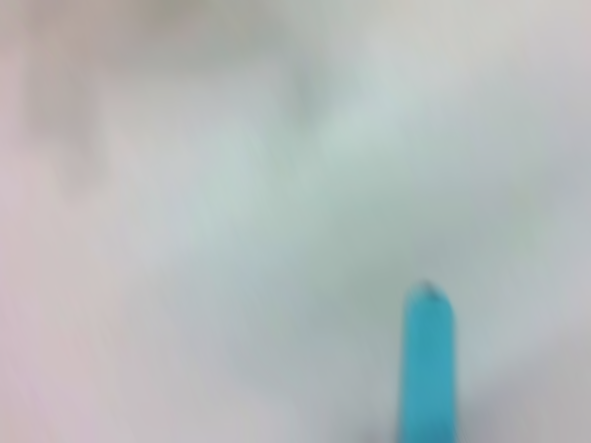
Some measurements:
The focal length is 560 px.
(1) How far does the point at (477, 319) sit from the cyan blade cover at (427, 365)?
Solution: 2.2 cm.
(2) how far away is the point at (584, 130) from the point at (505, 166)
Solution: 2.7 cm.
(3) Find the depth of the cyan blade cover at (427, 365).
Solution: 18.8 cm.
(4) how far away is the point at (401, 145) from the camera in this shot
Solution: 18.5 cm.
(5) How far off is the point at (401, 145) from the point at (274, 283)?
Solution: 6.3 cm.
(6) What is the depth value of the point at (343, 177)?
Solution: 18.7 cm.
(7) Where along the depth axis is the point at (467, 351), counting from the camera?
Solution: 18.8 cm.
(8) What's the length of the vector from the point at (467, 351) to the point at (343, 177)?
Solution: 7.1 cm.
